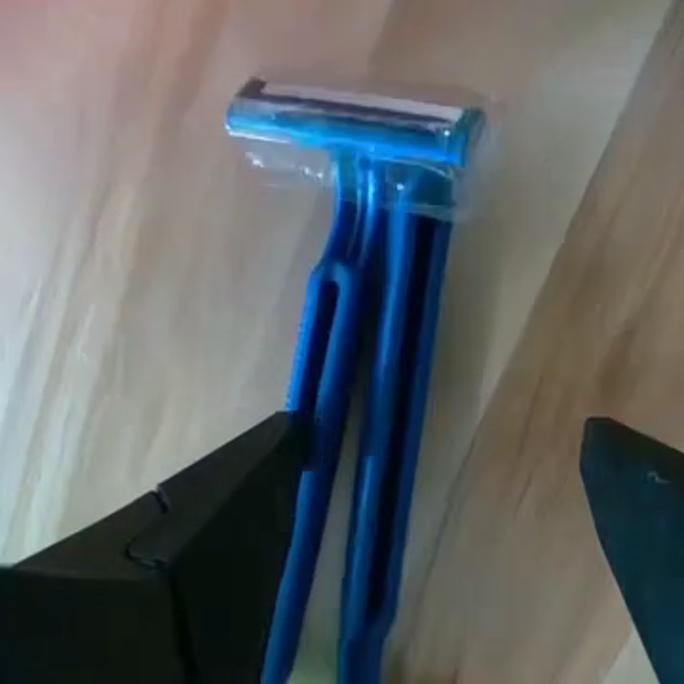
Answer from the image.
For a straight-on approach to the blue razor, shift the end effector 0.009 meters left and 0.053 meters up.
